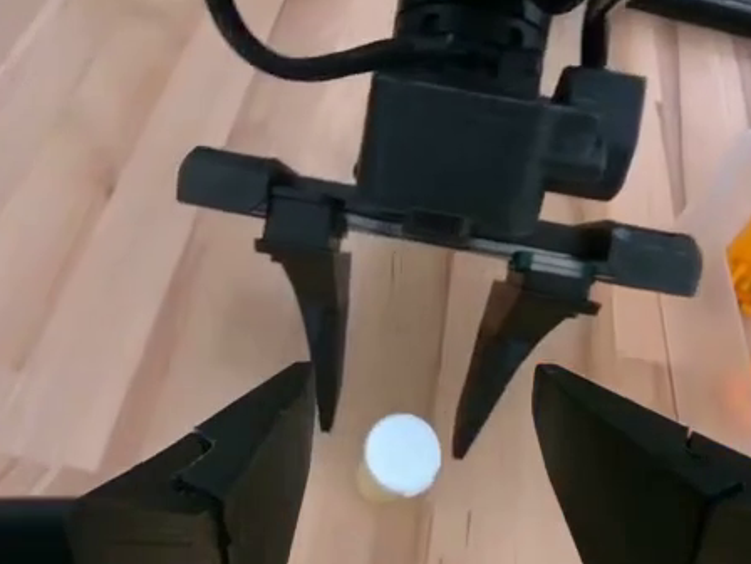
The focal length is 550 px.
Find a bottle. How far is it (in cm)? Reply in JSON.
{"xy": [401, 455], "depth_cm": 18.3}
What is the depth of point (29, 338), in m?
0.243
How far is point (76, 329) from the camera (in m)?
0.248
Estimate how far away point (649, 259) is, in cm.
17.7
